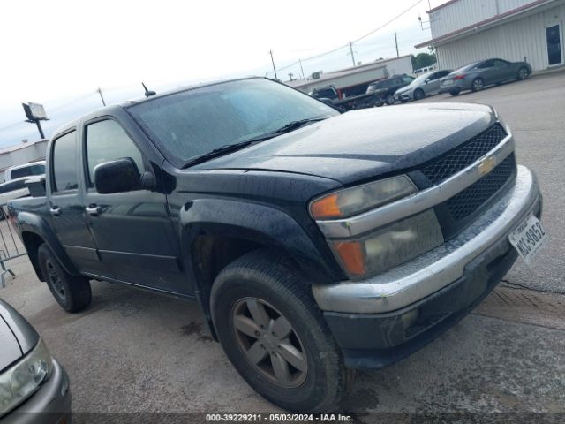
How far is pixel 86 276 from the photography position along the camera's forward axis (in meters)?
4.23

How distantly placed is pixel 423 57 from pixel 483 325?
232 ft

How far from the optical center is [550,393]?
7.38ft

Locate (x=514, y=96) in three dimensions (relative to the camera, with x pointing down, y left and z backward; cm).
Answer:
(-357, -719, -1450)

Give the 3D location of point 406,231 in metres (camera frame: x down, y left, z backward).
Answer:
(0.09, -0.54, -2.05)

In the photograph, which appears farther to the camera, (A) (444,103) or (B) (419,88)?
(B) (419,88)

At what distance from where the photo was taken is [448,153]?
89.0 inches

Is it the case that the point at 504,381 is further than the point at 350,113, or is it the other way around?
the point at 350,113

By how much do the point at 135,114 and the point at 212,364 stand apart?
1775 mm

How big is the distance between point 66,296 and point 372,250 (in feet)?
12.5

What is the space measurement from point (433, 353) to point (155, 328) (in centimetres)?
236

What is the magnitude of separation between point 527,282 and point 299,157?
6.77 ft

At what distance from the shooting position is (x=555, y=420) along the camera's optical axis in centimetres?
208

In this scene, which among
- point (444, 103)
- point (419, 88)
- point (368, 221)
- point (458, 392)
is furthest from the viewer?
point (419, 88)

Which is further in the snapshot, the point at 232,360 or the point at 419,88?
the point at 419,88

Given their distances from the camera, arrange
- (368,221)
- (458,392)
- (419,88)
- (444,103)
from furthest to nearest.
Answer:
(419,88) > (444,103) > (458,392) > (368,221)

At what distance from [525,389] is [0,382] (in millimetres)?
2509

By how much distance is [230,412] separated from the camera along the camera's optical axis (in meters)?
2.65

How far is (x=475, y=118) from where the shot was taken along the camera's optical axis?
105 inches

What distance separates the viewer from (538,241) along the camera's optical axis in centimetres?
254

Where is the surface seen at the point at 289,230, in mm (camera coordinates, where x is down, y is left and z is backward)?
(80, -29, -2064)

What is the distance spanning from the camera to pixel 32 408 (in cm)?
218

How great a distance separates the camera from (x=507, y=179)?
9.00 ft
